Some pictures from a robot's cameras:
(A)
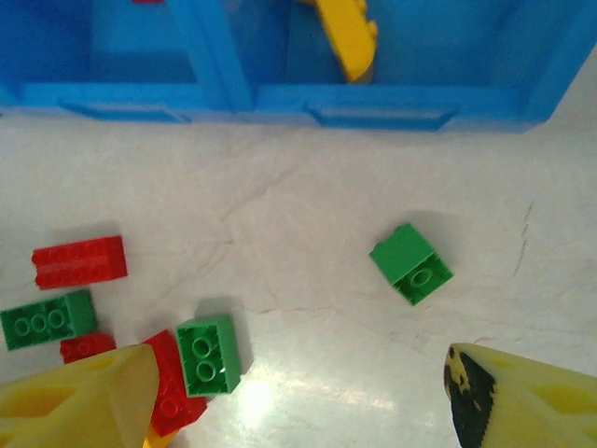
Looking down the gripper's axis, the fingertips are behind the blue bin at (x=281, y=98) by 13.1 centimetres.
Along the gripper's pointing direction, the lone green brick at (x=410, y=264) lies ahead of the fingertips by 10.5 centimetres.
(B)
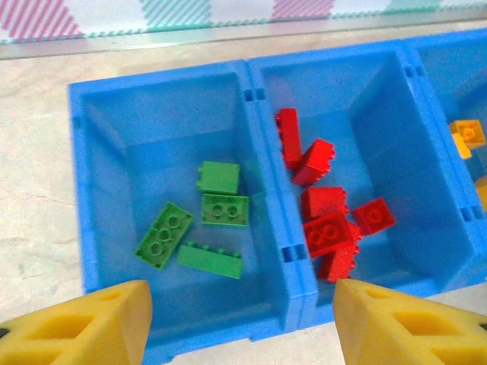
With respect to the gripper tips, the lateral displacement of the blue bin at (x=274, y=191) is 2.7 centimetres right.
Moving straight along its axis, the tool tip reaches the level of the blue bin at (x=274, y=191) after 14.0 centimetres.
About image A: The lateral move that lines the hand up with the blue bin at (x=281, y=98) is 0.9 centimetres left.
